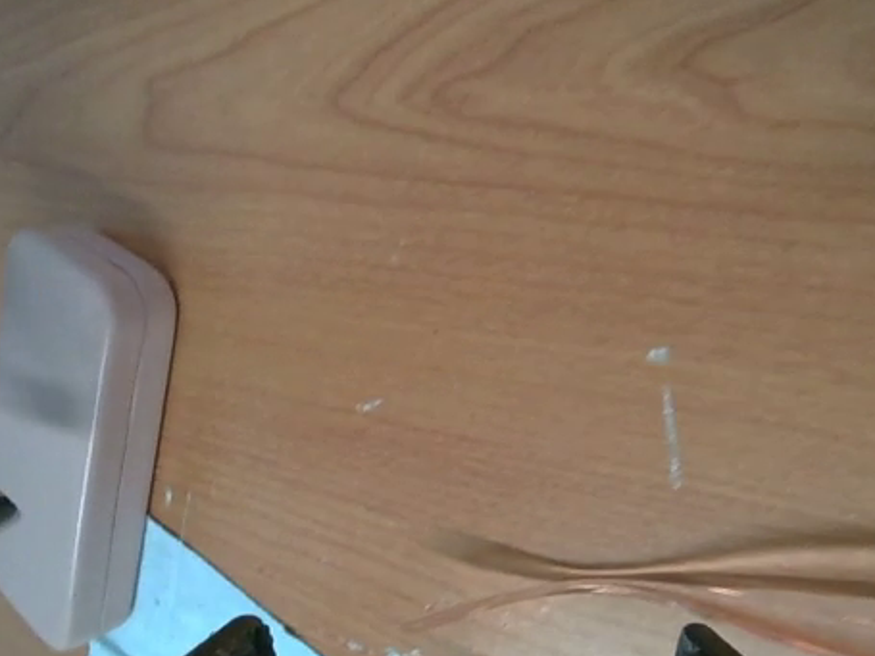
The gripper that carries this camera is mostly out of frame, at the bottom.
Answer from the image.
I need the approach-axis distance from the fingertips to the light blue cloth at (x=185, y=599).
[A] 15.3 cm
[B] 23.2 cm
[A]

Tell me the sideways distance I'd have to cover to line up with the light blue cloth at (x=185, y=599).
[A] 11.2 cm to the left
[B] 11.2 cm to the right
[A]

